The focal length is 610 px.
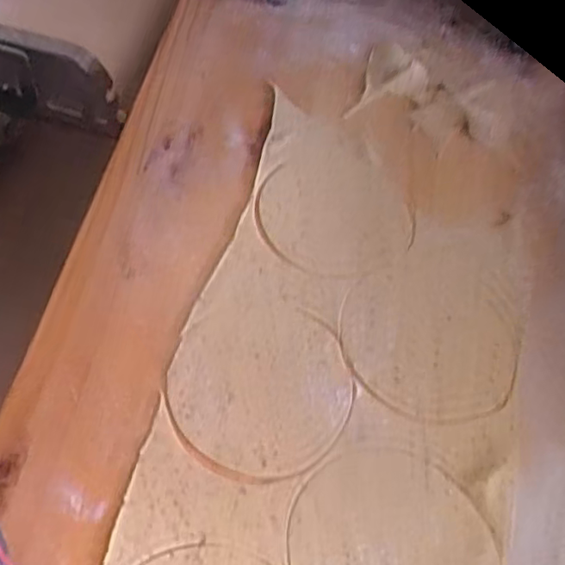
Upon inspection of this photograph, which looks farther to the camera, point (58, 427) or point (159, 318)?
point (159, 318)

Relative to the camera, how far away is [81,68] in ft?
2.224

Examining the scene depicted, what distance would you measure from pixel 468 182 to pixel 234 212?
224mm

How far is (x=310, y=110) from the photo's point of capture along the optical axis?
0.640 meters

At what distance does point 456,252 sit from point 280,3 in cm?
38.7

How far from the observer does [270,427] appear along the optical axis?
43.3 centimetres

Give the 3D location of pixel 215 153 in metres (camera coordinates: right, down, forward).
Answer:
(-0.064, -0.123, 0.579)

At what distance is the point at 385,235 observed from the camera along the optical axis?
1.730 feet

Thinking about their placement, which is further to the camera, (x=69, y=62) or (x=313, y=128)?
(x=69, y=62)

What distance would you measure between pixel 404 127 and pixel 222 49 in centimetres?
21.0

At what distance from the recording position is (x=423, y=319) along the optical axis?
1.603 feet

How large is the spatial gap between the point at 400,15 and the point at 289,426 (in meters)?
0.526

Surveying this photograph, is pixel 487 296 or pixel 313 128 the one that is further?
pixel 313 128

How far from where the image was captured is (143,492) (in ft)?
1.316

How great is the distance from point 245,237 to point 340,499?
22.9 cm

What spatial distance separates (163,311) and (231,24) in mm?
374

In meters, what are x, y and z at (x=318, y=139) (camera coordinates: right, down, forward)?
(0.035, -0.139, 0.590)

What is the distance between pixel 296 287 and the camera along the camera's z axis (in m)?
0.494

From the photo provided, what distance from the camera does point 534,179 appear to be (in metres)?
0.578

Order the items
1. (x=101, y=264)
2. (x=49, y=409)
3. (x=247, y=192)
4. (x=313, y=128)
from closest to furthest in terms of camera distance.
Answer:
(x=49, y=409), (x=101, y=264), (x=247, y=192), (x=313, y=128)

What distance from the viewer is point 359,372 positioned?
46.5cm

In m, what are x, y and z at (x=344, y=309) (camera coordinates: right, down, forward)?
(0.051, 0.022, 0.490)

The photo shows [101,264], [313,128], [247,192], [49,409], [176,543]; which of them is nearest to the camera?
[176,543]
